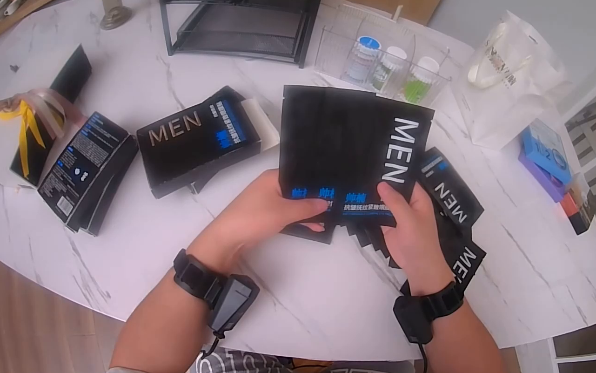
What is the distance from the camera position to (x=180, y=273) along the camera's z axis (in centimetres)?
29.0

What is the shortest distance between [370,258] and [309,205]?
147 millimetres

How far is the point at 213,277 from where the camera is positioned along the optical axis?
0.302 meters

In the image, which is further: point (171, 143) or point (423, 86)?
point (423, 86)

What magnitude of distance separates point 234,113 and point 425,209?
0.969 feet

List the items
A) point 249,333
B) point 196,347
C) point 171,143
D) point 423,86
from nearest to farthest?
point 196,347 < point 249,333 < point 171,143 < point 423,86

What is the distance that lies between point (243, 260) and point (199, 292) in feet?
0.318

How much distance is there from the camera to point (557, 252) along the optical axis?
0.443 m

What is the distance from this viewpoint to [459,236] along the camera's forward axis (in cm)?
42.4

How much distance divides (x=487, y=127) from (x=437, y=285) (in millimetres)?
396

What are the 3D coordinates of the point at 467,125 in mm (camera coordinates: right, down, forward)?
(376, -144, 554)

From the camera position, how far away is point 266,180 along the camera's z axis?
1.037ft

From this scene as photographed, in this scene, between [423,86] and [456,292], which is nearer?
[456,292]

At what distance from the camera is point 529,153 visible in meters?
0.509

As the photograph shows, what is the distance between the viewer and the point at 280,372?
53.1 centimetres

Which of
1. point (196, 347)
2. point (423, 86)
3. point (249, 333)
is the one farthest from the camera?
point (423, 86)

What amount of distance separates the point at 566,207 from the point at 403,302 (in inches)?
23.59

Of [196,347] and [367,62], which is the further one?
[367,62]

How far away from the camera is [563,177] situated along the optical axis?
502 millimetres

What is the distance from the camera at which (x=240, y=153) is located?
38.5 cm

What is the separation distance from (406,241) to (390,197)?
0.056 m

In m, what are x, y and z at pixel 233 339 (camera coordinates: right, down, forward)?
(-0.092, 0.199, 0.334)

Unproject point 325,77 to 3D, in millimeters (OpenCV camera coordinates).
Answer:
(51, -224, 558)
